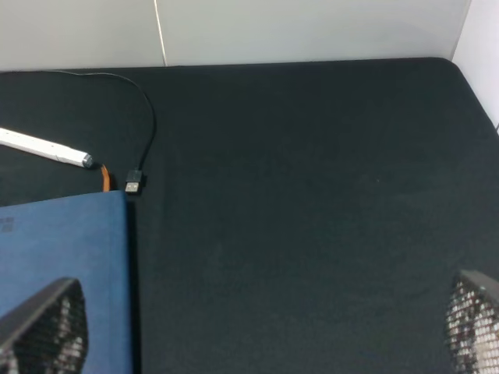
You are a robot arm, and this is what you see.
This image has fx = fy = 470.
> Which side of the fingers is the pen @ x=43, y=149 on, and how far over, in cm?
left 21.7 cm
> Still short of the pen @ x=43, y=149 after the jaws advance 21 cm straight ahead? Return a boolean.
true
